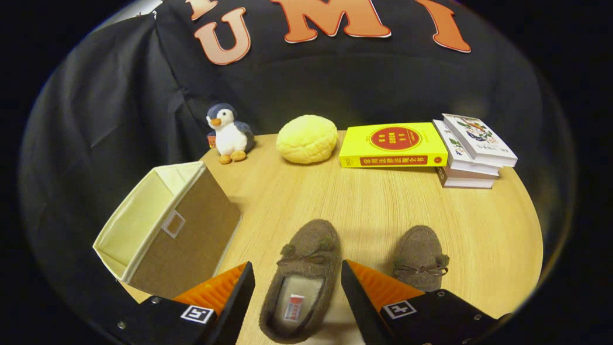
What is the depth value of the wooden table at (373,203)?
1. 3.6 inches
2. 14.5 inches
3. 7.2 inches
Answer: 2.
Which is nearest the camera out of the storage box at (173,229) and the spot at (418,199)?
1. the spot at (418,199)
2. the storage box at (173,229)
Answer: 2.
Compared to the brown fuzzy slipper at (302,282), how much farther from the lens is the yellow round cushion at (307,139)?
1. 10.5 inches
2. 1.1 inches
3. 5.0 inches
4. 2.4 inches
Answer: 1.
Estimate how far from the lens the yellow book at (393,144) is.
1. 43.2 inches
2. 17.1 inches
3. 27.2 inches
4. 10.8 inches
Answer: 2.
